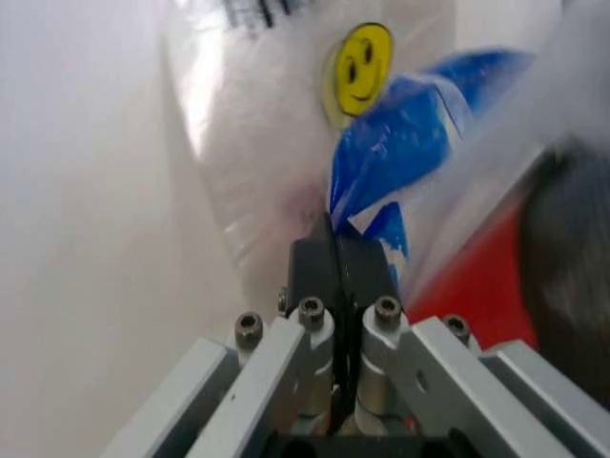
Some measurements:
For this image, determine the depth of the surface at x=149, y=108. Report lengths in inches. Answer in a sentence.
I'd say 9.4 inches.

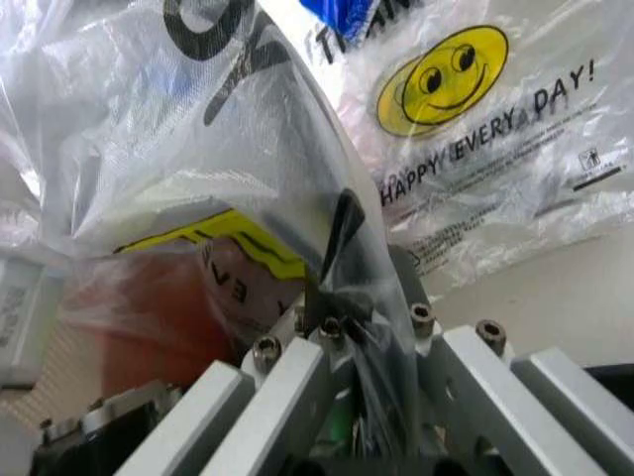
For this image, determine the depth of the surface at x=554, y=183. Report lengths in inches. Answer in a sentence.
I'd say 12.6 inches.

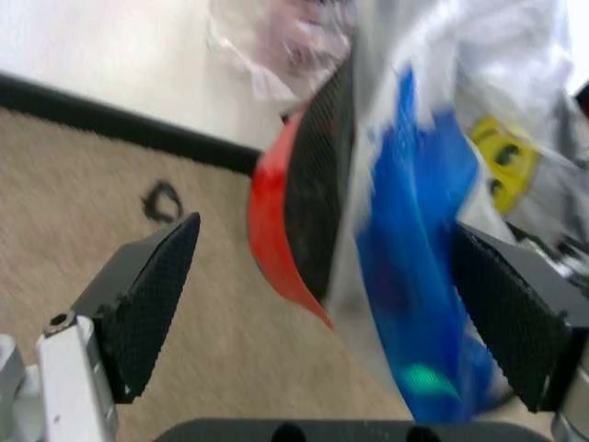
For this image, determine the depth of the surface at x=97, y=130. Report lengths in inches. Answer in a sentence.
I'd say 19.1 inches.

